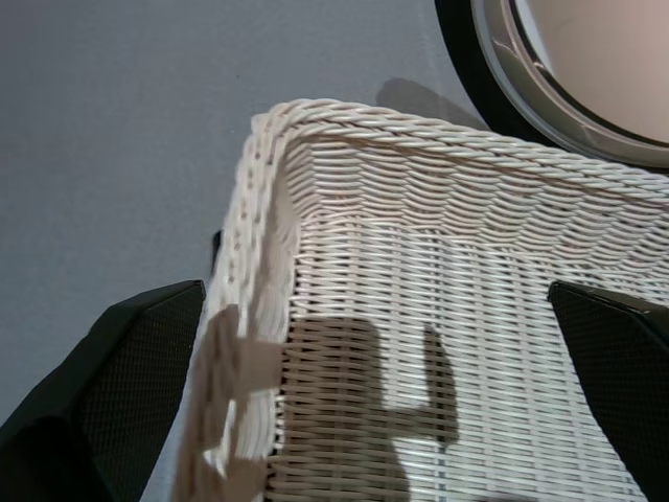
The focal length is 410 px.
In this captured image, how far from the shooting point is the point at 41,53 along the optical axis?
705 mm

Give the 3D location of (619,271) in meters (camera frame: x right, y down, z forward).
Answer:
(0.171, 0.010, 0.240)

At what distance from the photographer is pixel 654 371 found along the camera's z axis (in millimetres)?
69

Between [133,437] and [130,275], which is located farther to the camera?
[130,275]

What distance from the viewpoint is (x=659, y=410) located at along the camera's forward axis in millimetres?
68

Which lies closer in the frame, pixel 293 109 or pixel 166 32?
pixel 293 109

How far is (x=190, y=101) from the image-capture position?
26.41 inches

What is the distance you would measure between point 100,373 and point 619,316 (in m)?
0.095

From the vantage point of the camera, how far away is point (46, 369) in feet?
1.665

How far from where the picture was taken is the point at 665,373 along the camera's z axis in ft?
0.221

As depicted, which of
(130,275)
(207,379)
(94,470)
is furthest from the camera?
(130,275)

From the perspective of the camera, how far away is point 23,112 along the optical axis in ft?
2.153

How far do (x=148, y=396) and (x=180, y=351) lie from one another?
1.5 cm

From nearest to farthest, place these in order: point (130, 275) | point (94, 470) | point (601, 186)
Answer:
point (94, 470)
point (601, 186)
point (130, 275)

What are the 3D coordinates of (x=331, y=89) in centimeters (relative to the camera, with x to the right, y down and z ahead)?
(0.2, -27.6, 68.4)

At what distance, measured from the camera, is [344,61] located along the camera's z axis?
2.322 feet

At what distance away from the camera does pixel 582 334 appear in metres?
0.091

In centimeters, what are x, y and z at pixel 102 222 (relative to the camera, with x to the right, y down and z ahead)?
(-32.7, -4.7, 58.5)

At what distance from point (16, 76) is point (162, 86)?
24.8 cm

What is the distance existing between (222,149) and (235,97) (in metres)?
0.104

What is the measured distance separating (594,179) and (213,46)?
69.9 cm

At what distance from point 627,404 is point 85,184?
0.693m
